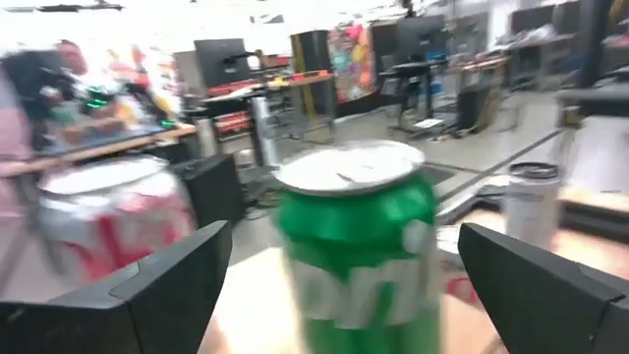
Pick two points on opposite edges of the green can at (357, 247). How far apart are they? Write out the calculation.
Physical span ≈ 6.1 cm
Opposite edges: (283, 248), (435, 246)
Span in the image = √((435 - 283)² + (248 - 246)²) = 152 px
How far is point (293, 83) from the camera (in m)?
3.804
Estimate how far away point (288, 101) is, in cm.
432.8
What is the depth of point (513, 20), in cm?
456.0
